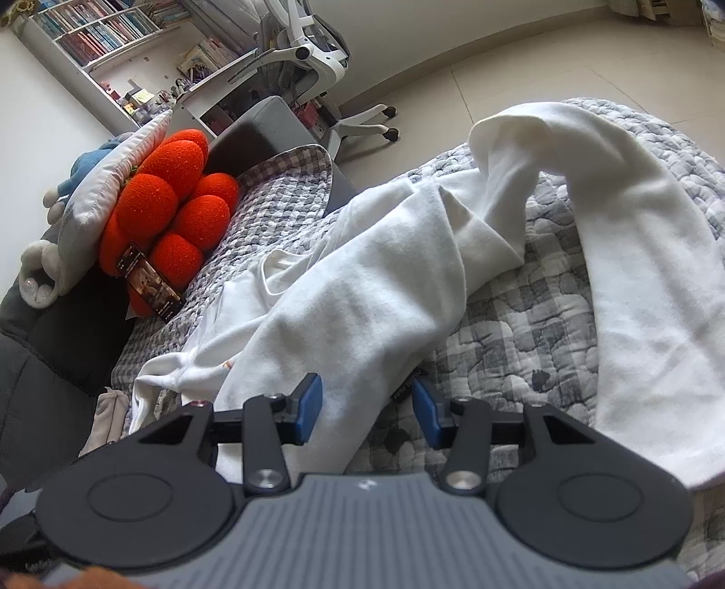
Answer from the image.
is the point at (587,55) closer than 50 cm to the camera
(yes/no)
no
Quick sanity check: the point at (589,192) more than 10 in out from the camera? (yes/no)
no
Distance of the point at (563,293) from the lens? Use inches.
6.5 in
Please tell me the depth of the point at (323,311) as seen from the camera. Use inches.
6.2 in
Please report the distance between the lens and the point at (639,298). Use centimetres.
12.7 cm
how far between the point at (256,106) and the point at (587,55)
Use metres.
1.455 m
